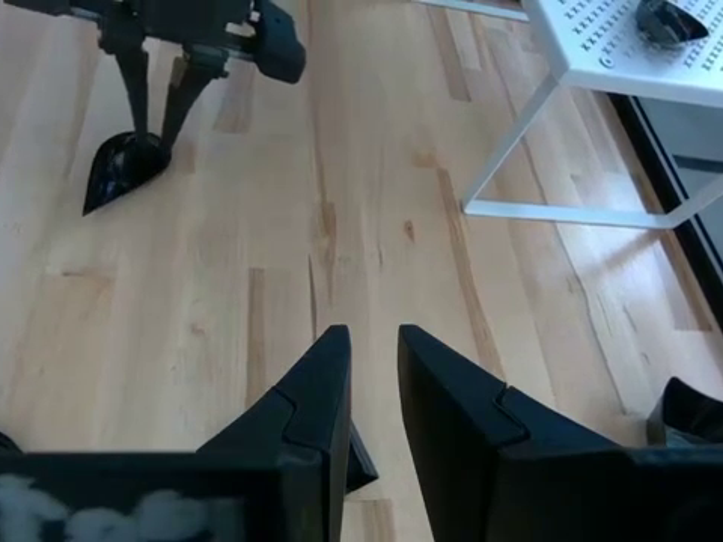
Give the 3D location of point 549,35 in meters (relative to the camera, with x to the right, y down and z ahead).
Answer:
(0.119, -0.151, 0.315)

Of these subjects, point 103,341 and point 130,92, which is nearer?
point 103,341

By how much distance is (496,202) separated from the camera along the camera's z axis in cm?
44.1

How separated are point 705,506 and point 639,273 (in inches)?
18.35

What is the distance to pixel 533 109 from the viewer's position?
331mm

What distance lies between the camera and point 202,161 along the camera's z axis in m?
0.381

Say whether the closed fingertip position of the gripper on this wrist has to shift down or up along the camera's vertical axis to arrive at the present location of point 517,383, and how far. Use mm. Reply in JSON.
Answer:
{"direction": "down", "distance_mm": 63}

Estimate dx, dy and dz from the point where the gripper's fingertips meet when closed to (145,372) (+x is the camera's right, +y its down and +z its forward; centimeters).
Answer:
(-13.7, 4.4, 18.3)

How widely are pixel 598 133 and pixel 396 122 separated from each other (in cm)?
23.4

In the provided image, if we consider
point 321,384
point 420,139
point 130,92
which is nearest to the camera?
point 321,384

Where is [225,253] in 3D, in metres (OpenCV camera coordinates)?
(-0.098, -0.013, 0.346)

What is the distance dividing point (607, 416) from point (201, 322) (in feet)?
0.973

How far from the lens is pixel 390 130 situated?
1.488ft

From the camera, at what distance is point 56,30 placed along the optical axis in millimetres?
409

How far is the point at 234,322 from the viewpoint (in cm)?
32.3

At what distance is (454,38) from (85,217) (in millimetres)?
433

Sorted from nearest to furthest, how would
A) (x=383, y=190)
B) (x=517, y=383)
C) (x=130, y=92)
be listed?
(x=130, y=92), (x=517, y=383), (x=383, y=190)

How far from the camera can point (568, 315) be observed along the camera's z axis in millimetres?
401

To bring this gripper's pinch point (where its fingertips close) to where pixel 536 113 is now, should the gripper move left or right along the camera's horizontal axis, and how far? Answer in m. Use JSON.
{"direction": "right", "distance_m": 0.111}

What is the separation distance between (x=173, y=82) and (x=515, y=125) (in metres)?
0.243

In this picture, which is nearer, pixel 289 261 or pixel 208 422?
pixel 208 422

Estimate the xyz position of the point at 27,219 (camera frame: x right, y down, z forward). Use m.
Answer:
(-0.227, -0.035, 0.319)

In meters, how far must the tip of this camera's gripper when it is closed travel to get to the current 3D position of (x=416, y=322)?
0.254

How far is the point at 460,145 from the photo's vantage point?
1.537 ft

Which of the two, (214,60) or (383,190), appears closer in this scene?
(214,60)

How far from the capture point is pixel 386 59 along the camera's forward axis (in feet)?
1.652

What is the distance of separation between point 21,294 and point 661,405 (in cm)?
43.3
